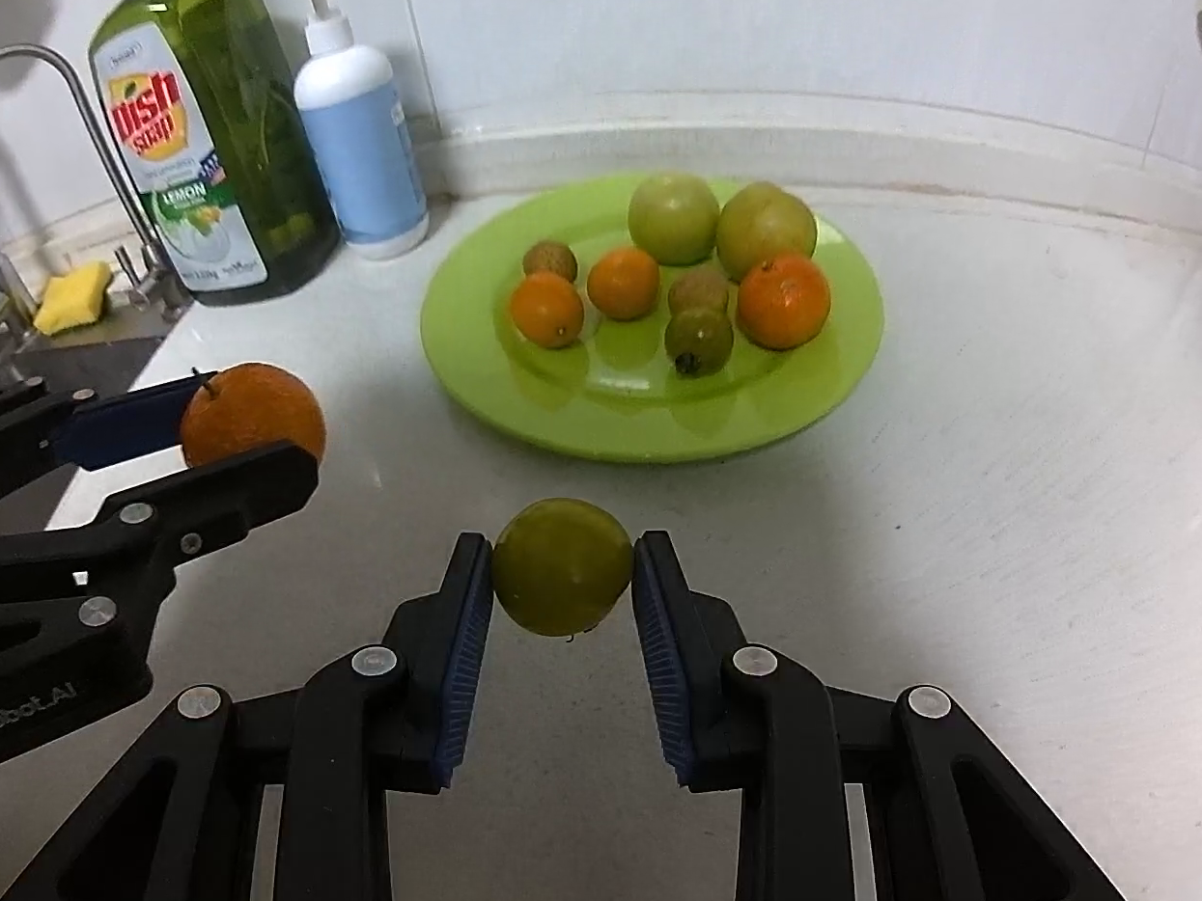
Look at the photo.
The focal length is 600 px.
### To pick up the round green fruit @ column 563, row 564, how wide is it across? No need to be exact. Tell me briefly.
It measures about 3cm.

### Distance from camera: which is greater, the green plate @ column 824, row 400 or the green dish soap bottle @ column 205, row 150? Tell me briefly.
Looks like the green dish soap bottle.

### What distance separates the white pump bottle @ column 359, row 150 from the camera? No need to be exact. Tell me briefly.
It's roughly 31cm from the lens.

